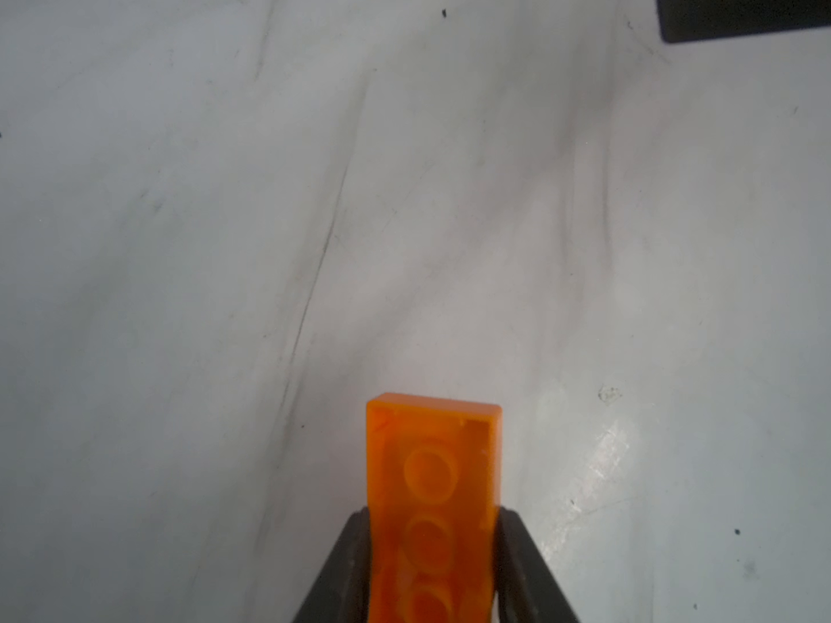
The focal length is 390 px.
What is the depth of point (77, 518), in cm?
12.5
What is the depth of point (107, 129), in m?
0.161
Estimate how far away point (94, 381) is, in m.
0.136
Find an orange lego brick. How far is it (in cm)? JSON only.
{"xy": [434, 441], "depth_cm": 8.0}
